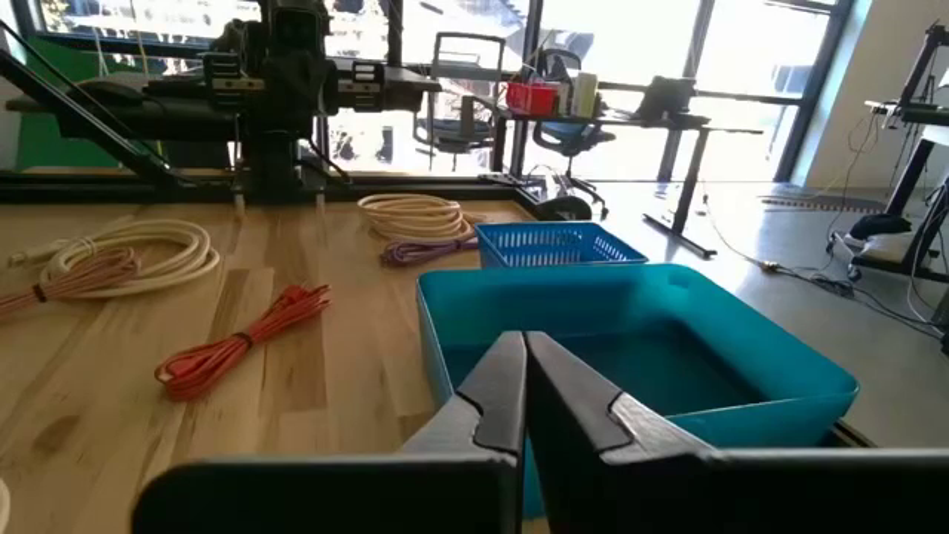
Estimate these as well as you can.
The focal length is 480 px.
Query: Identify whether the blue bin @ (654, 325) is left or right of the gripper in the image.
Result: From what I can see, right.
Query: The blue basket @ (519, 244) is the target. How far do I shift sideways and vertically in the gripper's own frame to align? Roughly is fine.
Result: It's 1 inch to the right and 4 inches down in the gripper's frame.
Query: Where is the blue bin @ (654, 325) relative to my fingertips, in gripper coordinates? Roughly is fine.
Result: The hand-frame displacement from the fingertips to the blue bin @ (654, 325) is 5 inches right, 6 inches down and 11 inches forward.
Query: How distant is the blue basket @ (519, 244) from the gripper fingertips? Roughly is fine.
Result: Something like 17 inches.
